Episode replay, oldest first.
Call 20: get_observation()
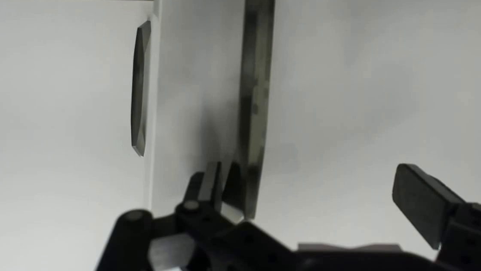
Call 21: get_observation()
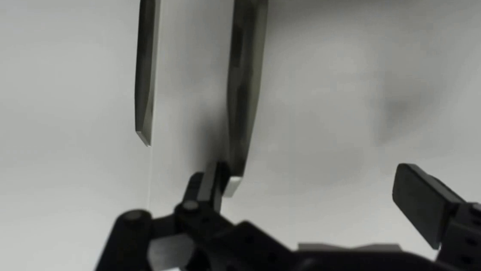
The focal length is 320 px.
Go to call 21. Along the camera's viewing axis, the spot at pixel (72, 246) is 35.1 cm out.
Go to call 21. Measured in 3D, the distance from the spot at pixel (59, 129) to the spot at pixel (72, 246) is 12.9 cm.
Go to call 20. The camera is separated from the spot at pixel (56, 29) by 44.8 cm.
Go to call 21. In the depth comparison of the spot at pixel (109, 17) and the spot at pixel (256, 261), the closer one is the spot at pixel (256, 261).
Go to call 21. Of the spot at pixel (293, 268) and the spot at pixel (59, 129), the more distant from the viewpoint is the spot at pixel (59, 129).
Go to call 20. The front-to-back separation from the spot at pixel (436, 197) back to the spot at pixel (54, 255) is 34.4 cm.
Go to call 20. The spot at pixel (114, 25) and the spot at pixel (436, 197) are 44.0 cm apart.
